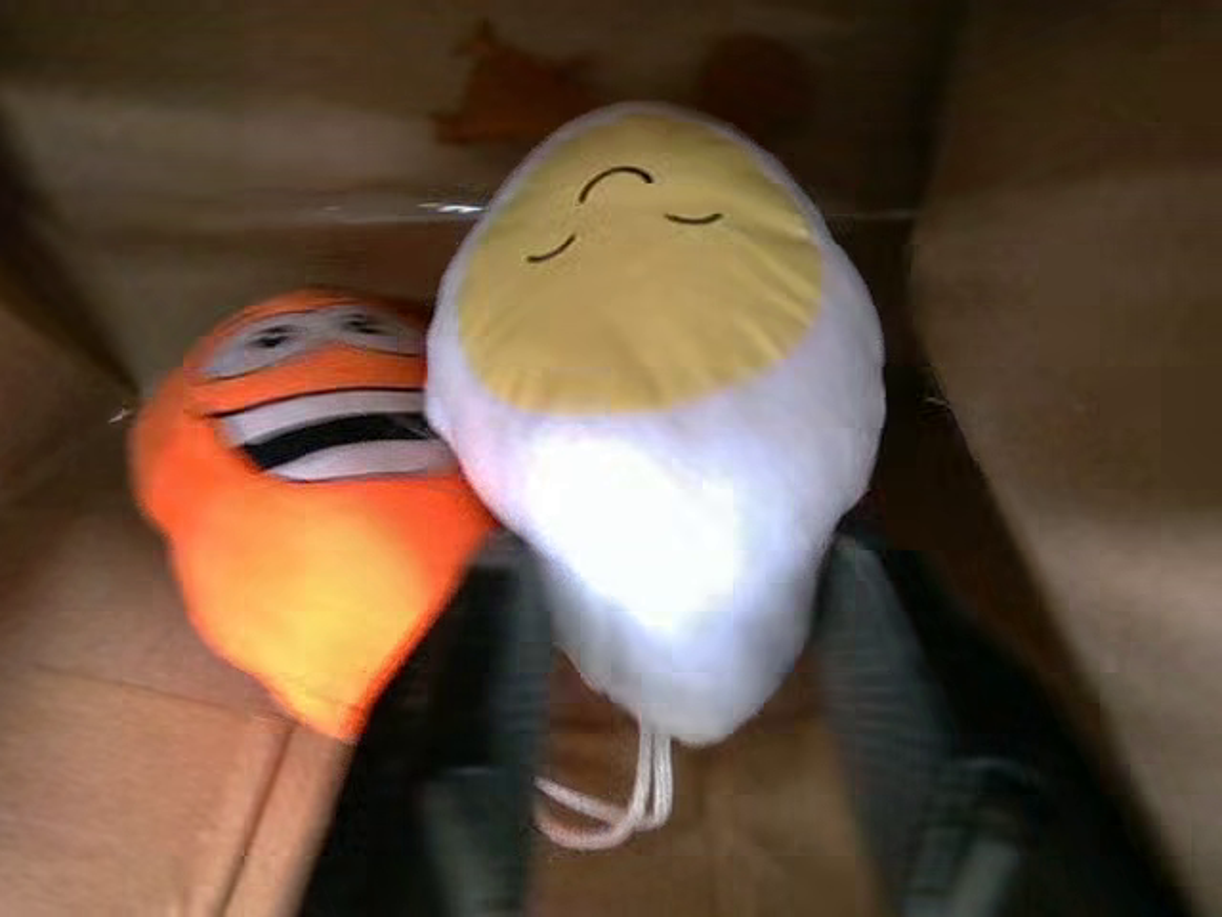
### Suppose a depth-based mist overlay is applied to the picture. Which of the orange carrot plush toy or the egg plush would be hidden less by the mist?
the egg plush

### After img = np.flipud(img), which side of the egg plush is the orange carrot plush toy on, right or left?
left

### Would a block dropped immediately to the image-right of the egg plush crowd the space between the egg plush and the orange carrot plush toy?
no

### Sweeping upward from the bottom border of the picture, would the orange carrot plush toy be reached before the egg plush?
yes

